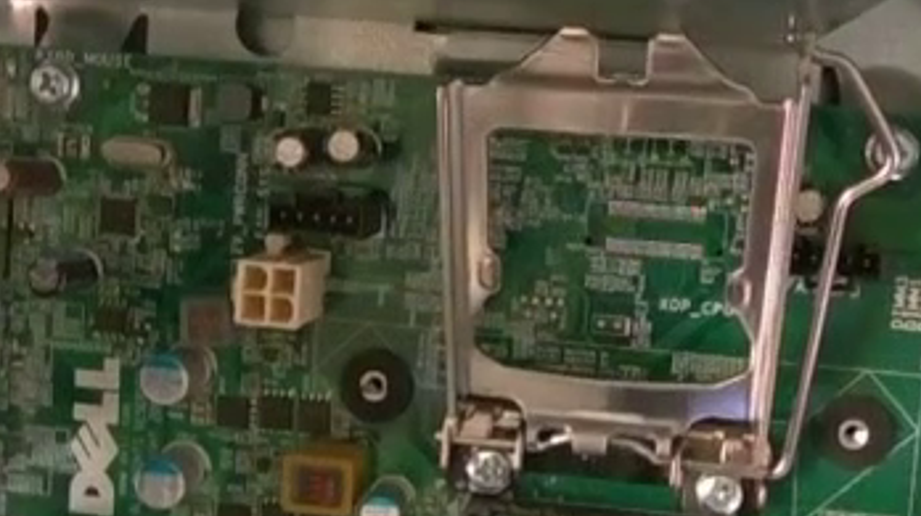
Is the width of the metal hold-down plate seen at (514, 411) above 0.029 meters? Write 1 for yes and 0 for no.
1
